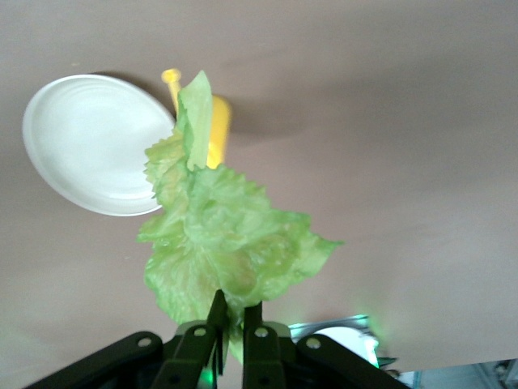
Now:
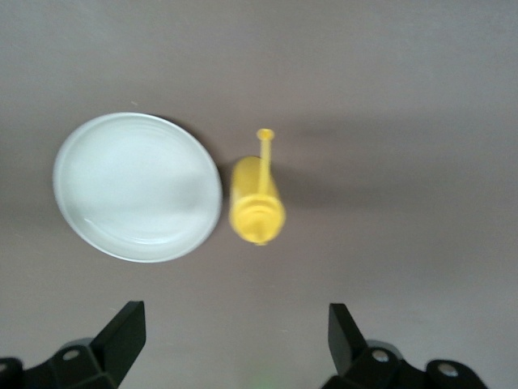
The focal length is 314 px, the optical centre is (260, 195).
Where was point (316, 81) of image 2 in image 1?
out of view
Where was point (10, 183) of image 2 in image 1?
out of view
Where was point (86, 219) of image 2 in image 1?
[74, 185]
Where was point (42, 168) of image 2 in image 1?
[21, 145]
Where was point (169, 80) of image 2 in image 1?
[98, 31]
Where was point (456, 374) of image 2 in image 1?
on the gripper
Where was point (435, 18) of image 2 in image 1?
out of view
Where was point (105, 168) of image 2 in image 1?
[72, 134]
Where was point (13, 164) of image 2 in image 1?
out of view
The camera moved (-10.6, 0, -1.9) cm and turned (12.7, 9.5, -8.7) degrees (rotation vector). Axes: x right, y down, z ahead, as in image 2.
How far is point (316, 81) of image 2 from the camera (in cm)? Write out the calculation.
Match in image 1: out of view, so can't triangulate
Estimated depth ~ 38.1 cm
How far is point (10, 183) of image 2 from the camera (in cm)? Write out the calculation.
Match in image 1: out of view, so can't triangulate
Estimated depth ~ 39.5 cm
